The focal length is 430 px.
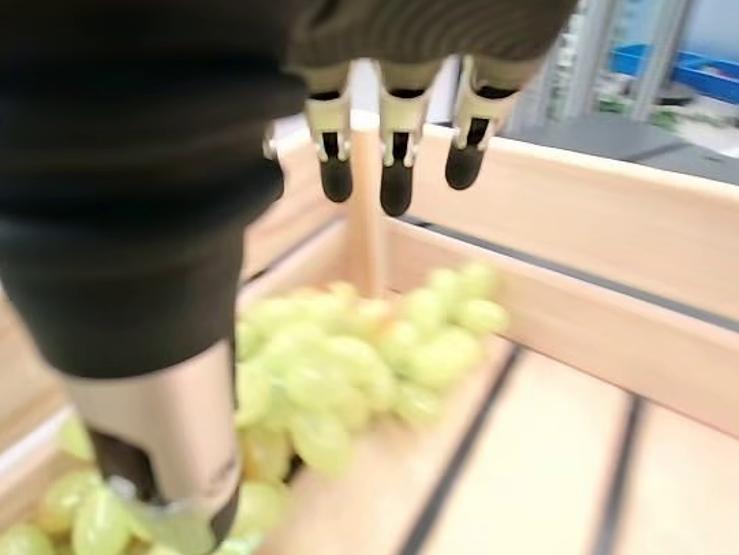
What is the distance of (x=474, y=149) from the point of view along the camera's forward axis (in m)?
0.151

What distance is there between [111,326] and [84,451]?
0.164 metres

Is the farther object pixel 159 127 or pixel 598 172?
pixel 598 172

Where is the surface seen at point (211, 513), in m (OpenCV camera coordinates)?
(-0.028, 0.042, 0.073)

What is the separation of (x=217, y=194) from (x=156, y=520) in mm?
59

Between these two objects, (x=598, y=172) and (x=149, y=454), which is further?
(x=598, y=172)

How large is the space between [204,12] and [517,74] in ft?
0.231

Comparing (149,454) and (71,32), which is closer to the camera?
(71,32)

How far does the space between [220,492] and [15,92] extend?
0.065 meters

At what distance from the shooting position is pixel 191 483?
0.069 metres

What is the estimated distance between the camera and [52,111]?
4.2cm

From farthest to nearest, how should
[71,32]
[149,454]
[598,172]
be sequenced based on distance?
[598,172] → [149,454] → [71,32]

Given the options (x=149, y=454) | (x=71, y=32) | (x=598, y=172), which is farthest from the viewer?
(x=598, y=172)

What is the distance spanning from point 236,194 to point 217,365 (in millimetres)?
27

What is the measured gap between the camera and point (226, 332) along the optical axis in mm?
65

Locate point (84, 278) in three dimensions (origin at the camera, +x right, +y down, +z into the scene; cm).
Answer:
(-3.4, 0.0, 5.0)

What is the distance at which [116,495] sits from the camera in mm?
70

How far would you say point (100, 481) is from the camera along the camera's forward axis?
17.3 centimetres

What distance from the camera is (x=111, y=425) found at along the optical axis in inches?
2.46

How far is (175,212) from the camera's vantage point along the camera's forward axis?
0.050 meters

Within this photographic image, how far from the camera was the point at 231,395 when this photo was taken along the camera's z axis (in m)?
0.071

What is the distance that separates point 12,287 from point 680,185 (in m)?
0.268

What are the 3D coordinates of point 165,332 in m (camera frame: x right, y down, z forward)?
(-0.028, 0.008, 0.057)
